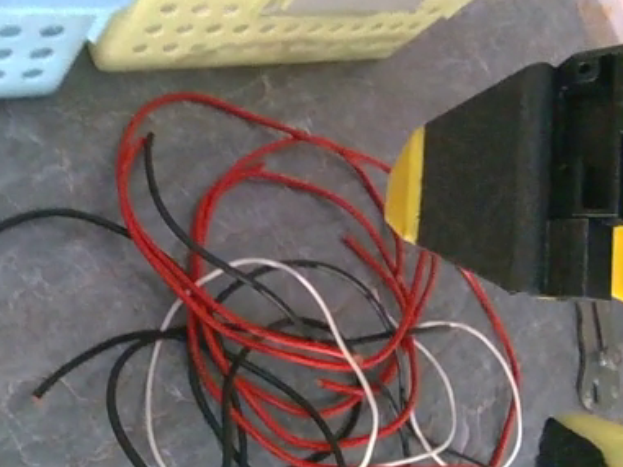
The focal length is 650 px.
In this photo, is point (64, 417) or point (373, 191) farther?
point (373, 191)

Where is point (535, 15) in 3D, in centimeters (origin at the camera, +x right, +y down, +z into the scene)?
(17.9, -17.6, 53.1)

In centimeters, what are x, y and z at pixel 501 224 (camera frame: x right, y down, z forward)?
(4.9, -0.2, 17.3)

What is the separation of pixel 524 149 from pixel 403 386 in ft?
0.531

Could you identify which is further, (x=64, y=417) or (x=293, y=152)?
(x=293, y=152)

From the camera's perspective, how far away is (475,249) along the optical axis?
0.582 ft

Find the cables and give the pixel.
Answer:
(285, 360)

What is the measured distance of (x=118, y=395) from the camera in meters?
0.241

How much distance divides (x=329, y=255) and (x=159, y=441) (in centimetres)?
12.5

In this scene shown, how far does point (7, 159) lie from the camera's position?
245 mm

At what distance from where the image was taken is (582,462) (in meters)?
0.085

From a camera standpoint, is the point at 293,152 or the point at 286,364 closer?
the point at 286,364

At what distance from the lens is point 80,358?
0.234 meters

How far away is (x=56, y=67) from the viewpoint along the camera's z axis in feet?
0.784

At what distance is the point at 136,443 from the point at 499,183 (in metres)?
0.161

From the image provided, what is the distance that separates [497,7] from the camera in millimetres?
502

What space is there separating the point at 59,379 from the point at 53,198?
0.073 m

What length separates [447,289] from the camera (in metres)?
0.362
